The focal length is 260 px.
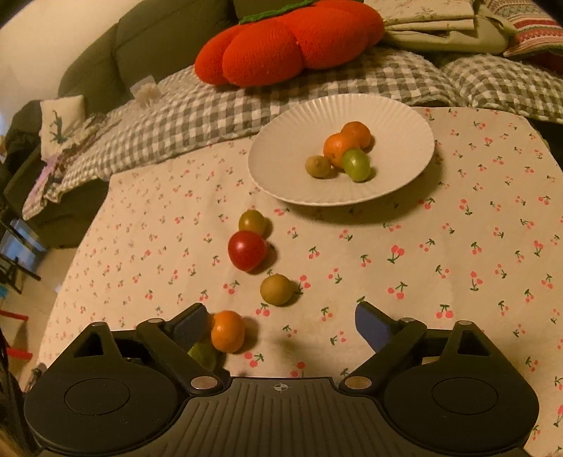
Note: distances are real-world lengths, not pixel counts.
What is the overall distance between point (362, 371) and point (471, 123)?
0.36m

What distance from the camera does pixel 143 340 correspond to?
75mm

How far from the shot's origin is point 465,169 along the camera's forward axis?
0.24m

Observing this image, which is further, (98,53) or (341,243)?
(98,53)

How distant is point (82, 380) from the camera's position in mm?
46

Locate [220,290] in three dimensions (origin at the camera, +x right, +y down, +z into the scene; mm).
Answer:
(-60, 47, 252)

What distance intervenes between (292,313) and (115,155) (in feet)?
1.75

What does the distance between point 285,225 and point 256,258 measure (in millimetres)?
53

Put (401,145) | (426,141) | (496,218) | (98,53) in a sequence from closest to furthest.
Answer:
(496,218)
(426,141)
(401,145)
(98,53)

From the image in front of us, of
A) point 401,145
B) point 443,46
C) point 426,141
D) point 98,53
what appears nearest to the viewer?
point 426,141

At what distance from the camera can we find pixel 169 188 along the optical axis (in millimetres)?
395

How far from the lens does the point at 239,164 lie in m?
0.36

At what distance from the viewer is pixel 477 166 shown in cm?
23.2

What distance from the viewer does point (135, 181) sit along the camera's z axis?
1.515ft

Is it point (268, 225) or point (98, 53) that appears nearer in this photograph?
point (268, 225)

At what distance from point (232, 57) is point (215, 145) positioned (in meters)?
0.15

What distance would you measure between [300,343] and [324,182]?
0.545 ft

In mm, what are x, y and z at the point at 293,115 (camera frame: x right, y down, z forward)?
(16, -177, 332)

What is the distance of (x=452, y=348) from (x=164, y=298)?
0.914ft

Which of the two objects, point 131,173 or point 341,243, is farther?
point 131,173

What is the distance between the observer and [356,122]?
0.28 meters

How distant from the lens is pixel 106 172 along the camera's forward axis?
1.649 feet

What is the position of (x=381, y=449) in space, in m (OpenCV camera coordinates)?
(0.019, 0.038, 0.035)
